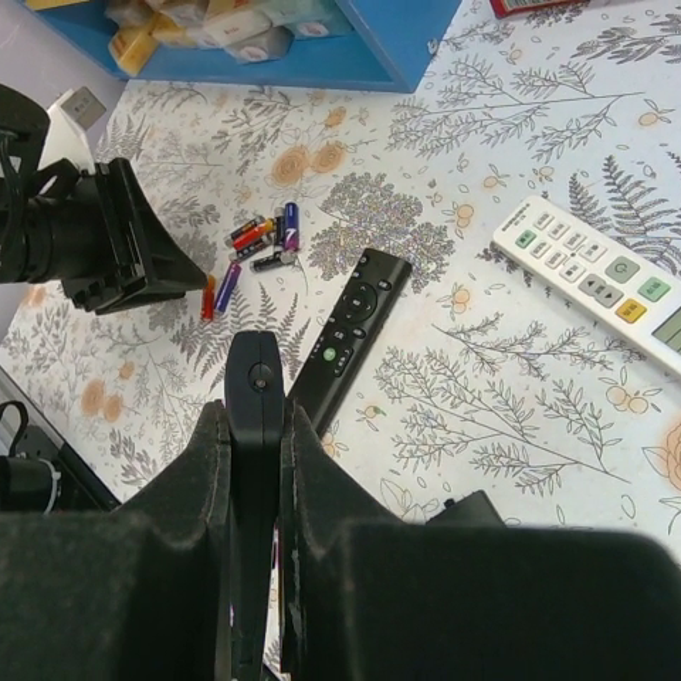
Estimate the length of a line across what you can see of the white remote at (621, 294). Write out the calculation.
Real size ≈ 3.7 cm
Edge pixels: (603, 322), (646, 259)
Size in pixels = √((646 − 603)² + (322 − 259)²) = 76 px
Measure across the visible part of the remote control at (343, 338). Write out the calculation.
Real size ≈ 3.6 cm
Edge pixels: (324, 328), (368, 351)
Size in pixels = √((368 − 324)² + (351 − 328)²) = 50 px
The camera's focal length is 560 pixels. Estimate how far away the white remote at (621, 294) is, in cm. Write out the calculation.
Distance from the camera = focal length × real size / size in pixels = 560 × 3.7 / 76 = 27.3 cm
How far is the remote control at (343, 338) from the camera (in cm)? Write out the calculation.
Distance from the camera = focal length × real size / size in pixels = 560 × 3.6 / 50 = 40.3 cm
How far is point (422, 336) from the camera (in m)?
0.359
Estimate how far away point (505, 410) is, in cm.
31.3
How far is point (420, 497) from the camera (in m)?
0.329
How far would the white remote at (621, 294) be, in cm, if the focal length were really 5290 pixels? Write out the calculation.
Distance from the camera = focal length × real size / size in pixels = 5290 × 3.7 / 76 = 257.5 cm
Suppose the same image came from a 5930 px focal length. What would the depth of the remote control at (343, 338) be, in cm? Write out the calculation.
Distance from the camera = focal length × real size / size in pixels = 5930 × 3.6 / 50 = 427.0 cm
